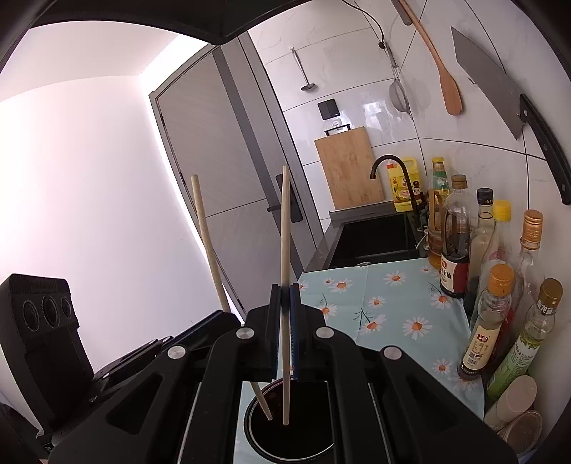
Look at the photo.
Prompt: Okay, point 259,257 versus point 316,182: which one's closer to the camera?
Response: Point 316,182.

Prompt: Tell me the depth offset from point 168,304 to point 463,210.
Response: -102 centimeters.

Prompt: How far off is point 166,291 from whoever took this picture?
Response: 134 centimeters.

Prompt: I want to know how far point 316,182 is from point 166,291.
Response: 120 centimeters.

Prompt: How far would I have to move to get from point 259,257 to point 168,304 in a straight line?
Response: 74 centimeters.

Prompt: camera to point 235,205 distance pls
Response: 137 centimeters.

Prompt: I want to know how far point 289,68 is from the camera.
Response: 86 centimeters.

